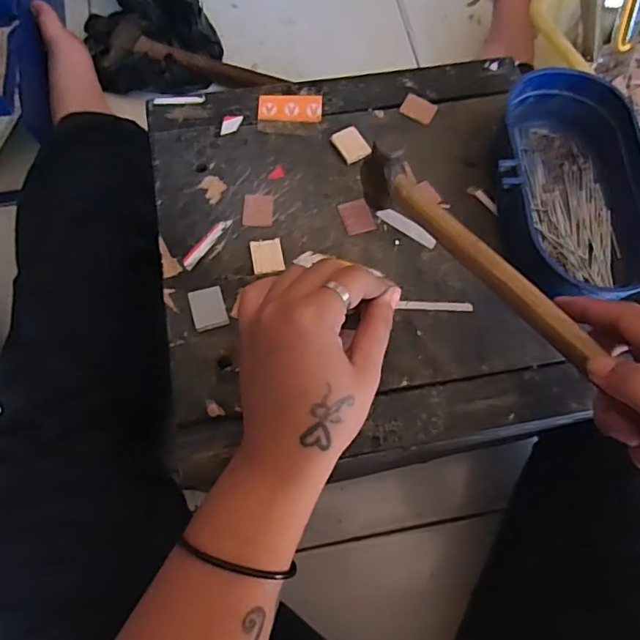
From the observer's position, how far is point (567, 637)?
0.360m

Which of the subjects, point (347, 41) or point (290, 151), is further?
point (347, 41)

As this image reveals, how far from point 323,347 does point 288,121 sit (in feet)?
0.670

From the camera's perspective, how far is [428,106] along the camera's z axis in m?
0.391

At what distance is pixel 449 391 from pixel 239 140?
0.224 m

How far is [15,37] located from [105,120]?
0.103 m

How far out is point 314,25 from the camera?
0.697 m

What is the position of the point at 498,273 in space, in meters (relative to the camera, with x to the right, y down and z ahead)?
(0.094, -0.025, 0.282)

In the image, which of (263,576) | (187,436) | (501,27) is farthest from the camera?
(501,27)

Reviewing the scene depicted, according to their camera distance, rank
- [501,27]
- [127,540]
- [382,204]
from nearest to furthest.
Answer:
[382,204] < [127,540] < [501,27]

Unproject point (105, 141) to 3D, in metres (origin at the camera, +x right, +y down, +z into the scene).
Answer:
(-0.223, -0.186, 0.557)

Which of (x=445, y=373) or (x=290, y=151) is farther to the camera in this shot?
(x=290, y=151)

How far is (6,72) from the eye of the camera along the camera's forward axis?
49.6 centimetres

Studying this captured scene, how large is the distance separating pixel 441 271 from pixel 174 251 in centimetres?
17.2

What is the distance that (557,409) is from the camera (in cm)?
31.7

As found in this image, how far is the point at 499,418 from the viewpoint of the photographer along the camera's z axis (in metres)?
0.313

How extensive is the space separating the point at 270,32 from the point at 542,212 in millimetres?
497

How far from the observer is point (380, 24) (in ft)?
2.294

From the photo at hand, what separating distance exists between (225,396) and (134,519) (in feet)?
0.457

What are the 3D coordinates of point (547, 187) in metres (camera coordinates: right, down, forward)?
(0.156, -0.091, 0.366)

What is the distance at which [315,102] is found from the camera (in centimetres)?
38.6

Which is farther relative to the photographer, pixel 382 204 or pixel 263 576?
pixel 382 204

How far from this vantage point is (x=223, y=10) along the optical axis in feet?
2.299
